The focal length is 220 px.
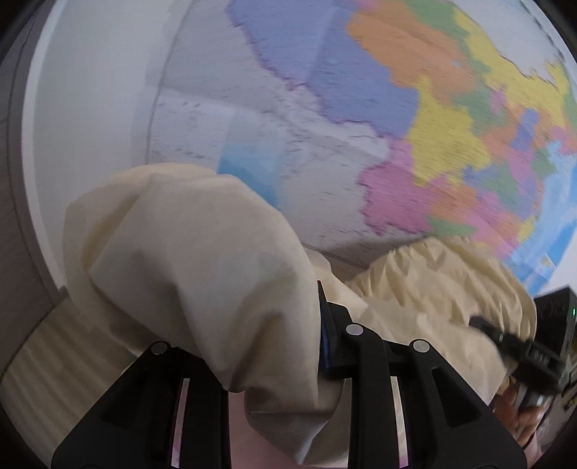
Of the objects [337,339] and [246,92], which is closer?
[337,339]

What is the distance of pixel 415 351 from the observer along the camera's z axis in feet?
0.21

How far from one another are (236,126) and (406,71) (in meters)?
0.22

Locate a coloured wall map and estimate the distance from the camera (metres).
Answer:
(450, 119), 0.192 metres

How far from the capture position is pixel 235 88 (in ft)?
0.74

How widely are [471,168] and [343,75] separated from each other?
8.03 inches

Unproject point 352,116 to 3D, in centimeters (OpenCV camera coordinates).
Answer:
(7.3, -13.4, 22.5)

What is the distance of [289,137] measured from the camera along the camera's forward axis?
249 millimetres

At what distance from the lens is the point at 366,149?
0.24m

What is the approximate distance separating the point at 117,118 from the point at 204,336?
1.271ft

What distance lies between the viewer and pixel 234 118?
245 millimetres

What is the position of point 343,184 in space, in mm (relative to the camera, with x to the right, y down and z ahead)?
(67, -60, 265)

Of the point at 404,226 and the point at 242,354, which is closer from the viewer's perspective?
the point at 242,354

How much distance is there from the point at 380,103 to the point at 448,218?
18.3cm

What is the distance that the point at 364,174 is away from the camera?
0.26 meters

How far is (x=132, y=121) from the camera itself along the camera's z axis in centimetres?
25.1

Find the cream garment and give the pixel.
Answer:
(201, 260)

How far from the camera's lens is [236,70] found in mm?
213

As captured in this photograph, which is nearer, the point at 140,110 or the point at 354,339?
the point at 354,339
